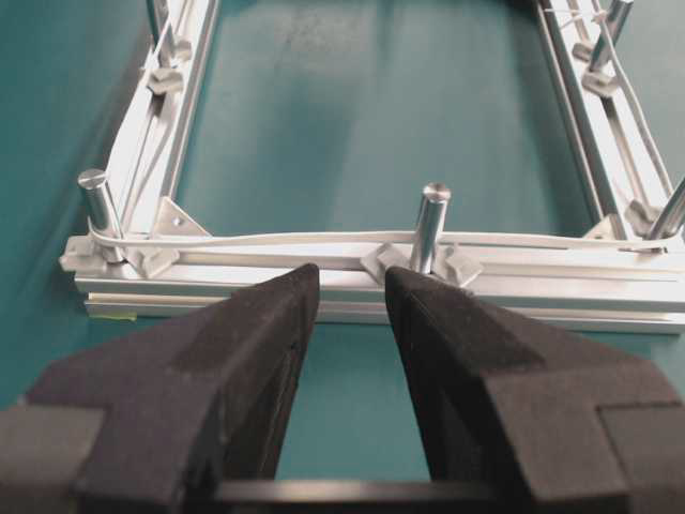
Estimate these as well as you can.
> Find any pins. Give the pixel, then the depth in centimetres.
430,228, 30.7 cm
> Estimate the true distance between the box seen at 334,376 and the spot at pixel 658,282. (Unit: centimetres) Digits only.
No box in view
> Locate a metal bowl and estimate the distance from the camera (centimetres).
Not in this picture
> Estimate the camera's range to the spot at pixel 166,423. (Unit: centimetres) Digits only.
7.0
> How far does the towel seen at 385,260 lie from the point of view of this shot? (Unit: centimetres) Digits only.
Towel not found
